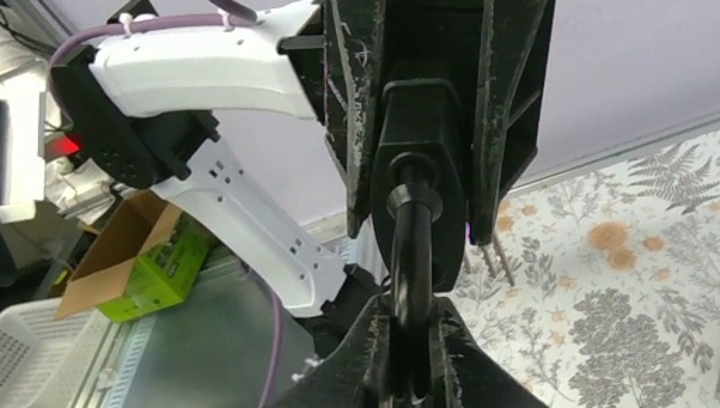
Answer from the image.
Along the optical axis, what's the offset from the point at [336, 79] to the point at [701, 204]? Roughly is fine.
~17 inches
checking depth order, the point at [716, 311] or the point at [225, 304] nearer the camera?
The point at [716, 311]
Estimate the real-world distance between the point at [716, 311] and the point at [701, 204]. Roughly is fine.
~6 inches
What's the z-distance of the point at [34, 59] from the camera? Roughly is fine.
~31 inches
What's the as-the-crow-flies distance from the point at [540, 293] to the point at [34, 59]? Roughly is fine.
~27 inches
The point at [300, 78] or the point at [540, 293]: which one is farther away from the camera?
The point at [540, 293]
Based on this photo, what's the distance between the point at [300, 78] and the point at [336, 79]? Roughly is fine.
~6 inches
